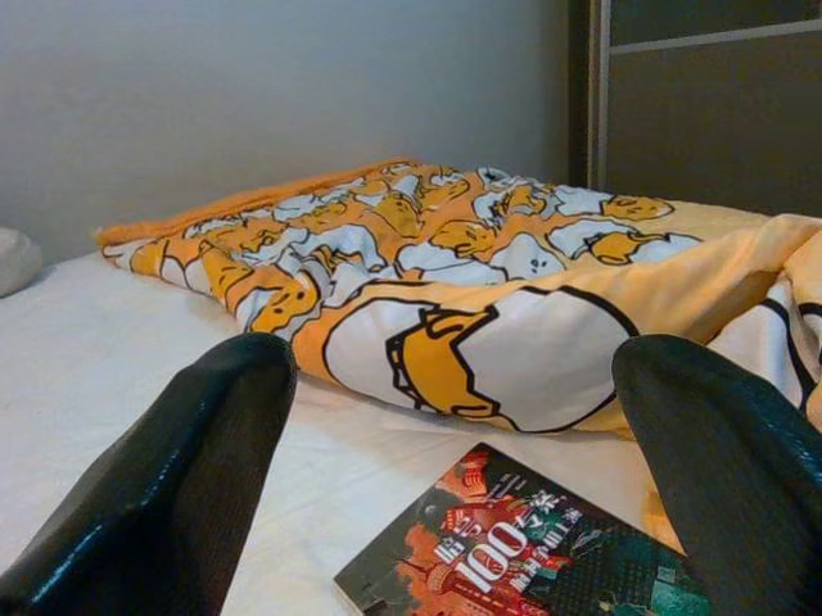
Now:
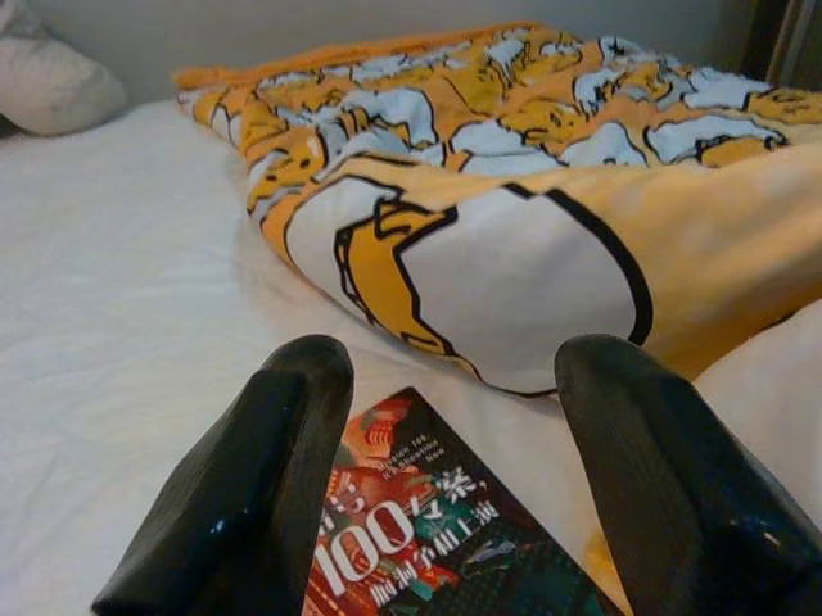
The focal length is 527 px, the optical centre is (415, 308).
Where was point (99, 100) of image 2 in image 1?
[23, 265]
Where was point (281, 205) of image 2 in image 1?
[305, 331]
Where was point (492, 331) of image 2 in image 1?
[534, 386]
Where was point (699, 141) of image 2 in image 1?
[585, 239]
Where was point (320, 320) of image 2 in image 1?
[364, 416]
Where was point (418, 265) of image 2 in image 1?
[473, 351]
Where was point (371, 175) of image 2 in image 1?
[397, 295]
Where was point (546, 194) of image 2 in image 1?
[559, 289]
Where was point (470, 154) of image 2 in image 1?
[421, 270]
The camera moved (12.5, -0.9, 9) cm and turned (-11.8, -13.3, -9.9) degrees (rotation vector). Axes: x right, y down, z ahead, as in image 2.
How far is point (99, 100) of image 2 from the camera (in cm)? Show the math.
Same point in image 1: (23, 265)
Lens distortion: small
With the camera's turn undone = (23, 265) rotated by (11.8, 13.3, 9.9) degrees = (194, 113)
Disparity in x = 194 - 99 = 95 px
Pixels from centre = 194 - 415 = -221 px
Depth = (focal length * move right - pixels from centre * move ahead) / disparity = (527 * 12.5 - (-221) * 9) / 95 = (6587.5 - (-1989)) / 95 = 8576.5 / 95 = 90.3 cm
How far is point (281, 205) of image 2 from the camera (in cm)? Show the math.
Same point in image 1: (305, 331)
Lens distortion: small
With the camera's turn undone = (305, 331) rotated by (11.8, 13.3, 9.9) degrees = (435, 214)
Disparity in x = 435 - 281 = 154 px
Pixels from centre = 435 - 415 = 20 px
Depth = (focal length * move right - pixels from centre * move ahead) / disparity = (527 * 12.5 - 20 * 9) / 154 = (6587.5 - 180) / 154 = 6407.5 / 154 = 41.6 cm
